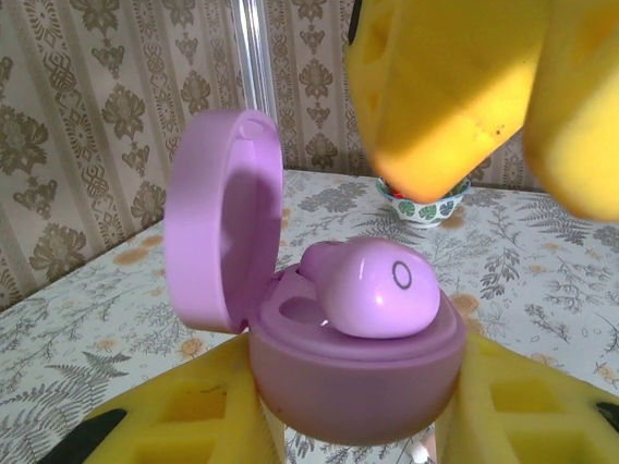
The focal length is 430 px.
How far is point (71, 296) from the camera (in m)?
0.453
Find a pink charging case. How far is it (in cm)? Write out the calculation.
Pixel: (347, 390)
Endpoints: (172, 165), (428, 424)
Span in the image = √((428 - 172)² + (424 - 165)²) = 364 px
Actual span ≈ 5.5 cm
Distance = focal length × actual span / span in the image = 430 × 5.5 / 364 = 6.5 cm
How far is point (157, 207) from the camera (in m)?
0.633
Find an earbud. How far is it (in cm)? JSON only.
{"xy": [378, 292], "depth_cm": 5.9}
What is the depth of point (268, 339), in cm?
6.5
